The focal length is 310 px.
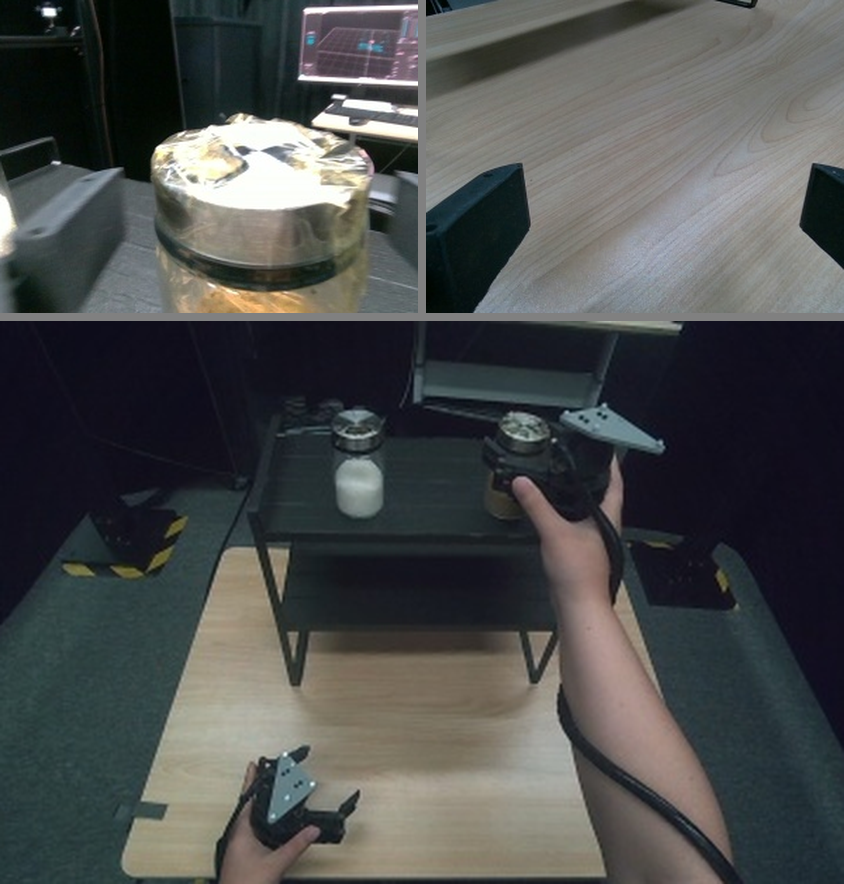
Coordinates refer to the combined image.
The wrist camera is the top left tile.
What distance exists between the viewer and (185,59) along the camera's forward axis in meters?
1.748

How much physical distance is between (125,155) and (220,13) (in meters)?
1.438

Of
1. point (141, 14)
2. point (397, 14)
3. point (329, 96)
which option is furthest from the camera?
point (329, 96)

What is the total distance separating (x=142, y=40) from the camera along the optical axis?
47.40 inches

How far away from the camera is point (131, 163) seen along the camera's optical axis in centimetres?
143.9

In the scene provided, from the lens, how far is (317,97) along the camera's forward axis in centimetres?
208.5

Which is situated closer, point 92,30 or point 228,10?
point 92,30

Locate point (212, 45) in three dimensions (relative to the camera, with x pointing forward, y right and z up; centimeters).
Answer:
(164.4, 2.5, 59.4)

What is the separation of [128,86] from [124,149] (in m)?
0.296

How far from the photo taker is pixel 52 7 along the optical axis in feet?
3.916

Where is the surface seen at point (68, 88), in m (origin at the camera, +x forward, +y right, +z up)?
(1.302, -0.579, 0.285)

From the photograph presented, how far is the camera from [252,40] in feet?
6.614

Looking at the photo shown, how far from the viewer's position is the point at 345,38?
5.570ft

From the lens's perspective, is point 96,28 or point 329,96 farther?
point 329,96

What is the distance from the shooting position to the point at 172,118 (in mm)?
1259

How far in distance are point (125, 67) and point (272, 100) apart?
1263 millimetres

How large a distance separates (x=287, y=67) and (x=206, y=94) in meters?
0.743

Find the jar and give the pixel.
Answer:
[260, 230]
